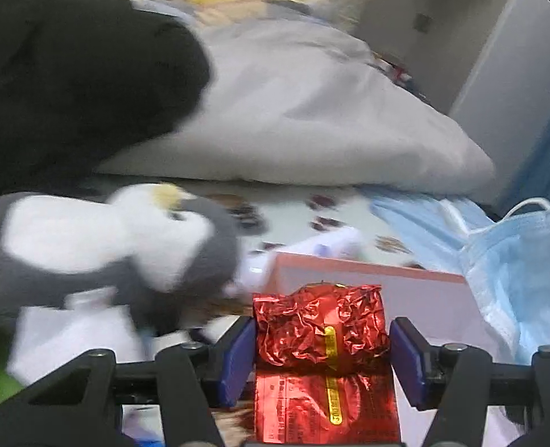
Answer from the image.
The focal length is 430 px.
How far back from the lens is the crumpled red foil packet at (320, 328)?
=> ~148 millimeters
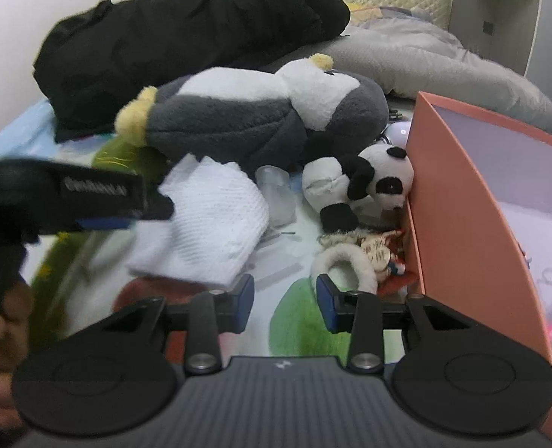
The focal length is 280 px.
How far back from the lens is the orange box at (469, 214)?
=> ~133 millimeters
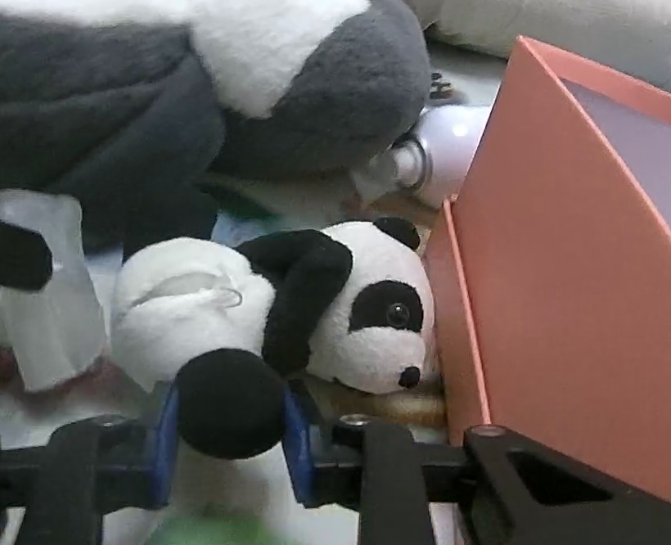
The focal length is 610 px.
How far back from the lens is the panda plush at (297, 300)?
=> ~165 millimeters
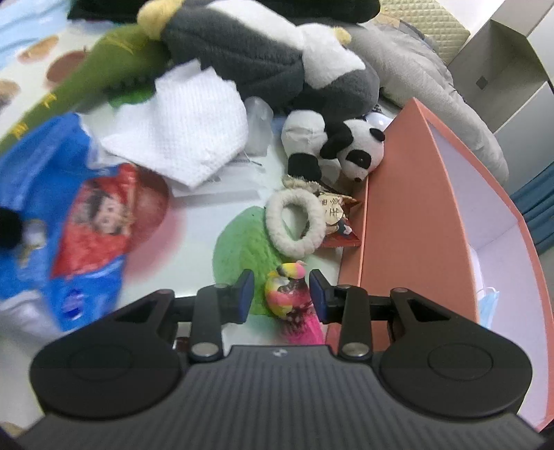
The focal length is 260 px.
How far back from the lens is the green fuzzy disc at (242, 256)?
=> ~190 millimeters
